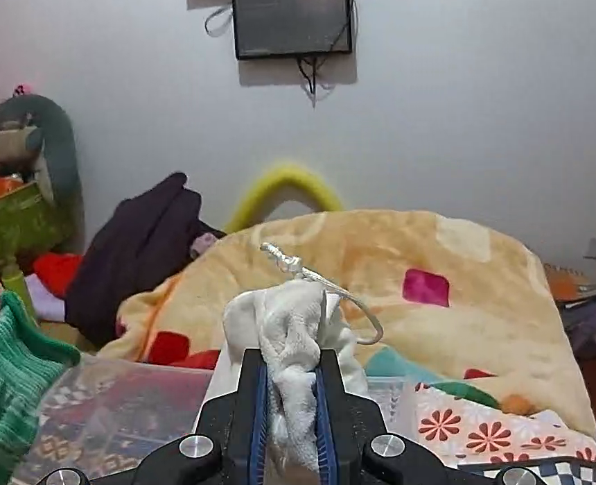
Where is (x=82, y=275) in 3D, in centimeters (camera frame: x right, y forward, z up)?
(-46.7, 84.9, -6.9)

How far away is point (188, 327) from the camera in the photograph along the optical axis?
681 millimetres

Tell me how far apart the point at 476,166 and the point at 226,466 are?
1572 millimetres

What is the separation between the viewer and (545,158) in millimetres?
1399

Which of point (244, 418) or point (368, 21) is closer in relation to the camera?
point (244, 418)

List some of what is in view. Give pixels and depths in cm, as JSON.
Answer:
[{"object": "white drawstring pouch", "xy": [296, 349], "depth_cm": 10.8}, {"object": "bin", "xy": [130, 390], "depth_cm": 29.9}]

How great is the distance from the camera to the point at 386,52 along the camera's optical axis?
1.355m

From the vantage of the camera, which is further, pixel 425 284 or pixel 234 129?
pixel 234 129

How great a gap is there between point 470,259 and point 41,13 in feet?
6.135

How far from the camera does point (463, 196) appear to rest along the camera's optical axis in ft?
4.957

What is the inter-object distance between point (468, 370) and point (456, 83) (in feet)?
3.747

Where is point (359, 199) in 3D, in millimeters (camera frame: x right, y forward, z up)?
(226, 1573, 159)

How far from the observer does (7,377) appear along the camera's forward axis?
15.5cm

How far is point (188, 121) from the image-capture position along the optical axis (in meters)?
1.542

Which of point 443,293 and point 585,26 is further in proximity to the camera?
point 585,26

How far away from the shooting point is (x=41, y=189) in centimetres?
149.7

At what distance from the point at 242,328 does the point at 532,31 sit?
5.246ft

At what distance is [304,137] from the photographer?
1.514 metres
